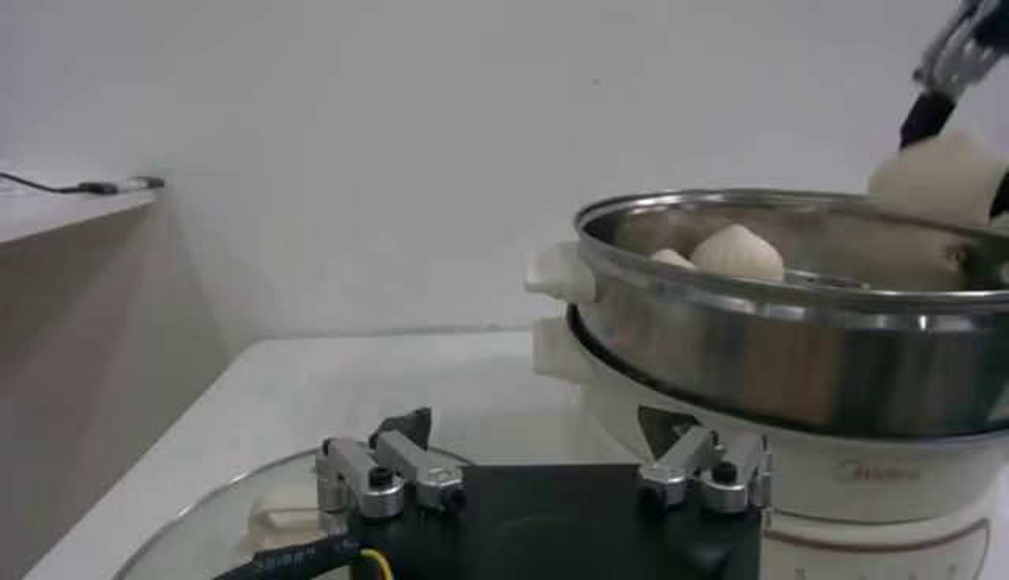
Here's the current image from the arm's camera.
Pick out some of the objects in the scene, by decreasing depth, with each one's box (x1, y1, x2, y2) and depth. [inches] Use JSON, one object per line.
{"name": "white shelf", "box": [0, 191, 155, 243], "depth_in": 19.2}
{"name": "white electric cooker", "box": [533, 318, 1009, 580], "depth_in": 10.3}
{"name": "metal steamer pot", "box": [527, 191, 1009, 440], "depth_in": 8.8}

